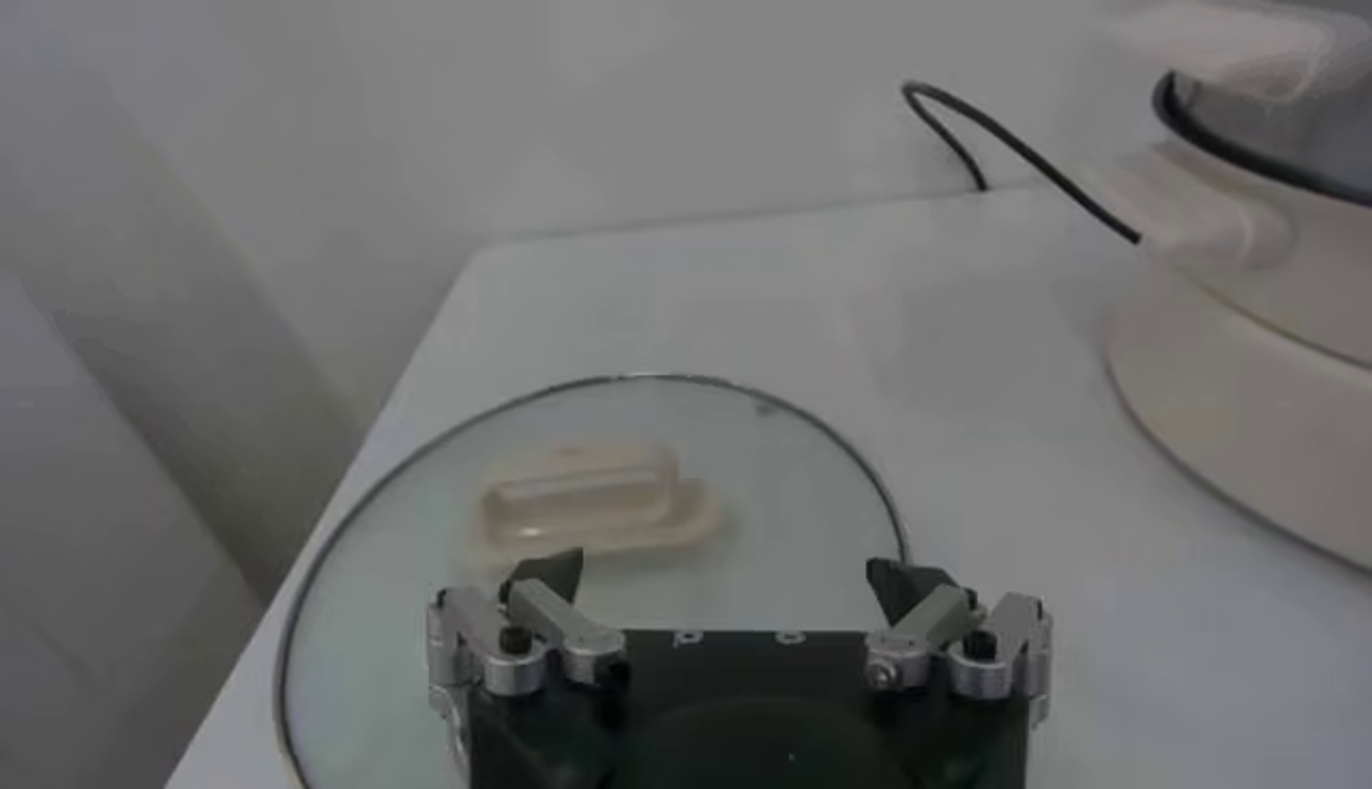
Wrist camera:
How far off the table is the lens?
It's 260 mm up.
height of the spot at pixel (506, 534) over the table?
It's 37 mm up.
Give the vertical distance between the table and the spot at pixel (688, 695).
Its height is 148 mm.
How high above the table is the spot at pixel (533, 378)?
Its height is 0 mm.
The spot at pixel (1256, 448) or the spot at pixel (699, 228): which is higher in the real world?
It's the spot at pixel (1256, 448).
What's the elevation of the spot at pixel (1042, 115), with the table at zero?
It's 58 mm up.
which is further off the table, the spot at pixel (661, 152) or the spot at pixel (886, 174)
The spot at pixel (661, 152) is higher.
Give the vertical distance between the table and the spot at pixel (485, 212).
Its height is 29 mm.
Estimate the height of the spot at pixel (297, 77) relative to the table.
It's 153 mm up.
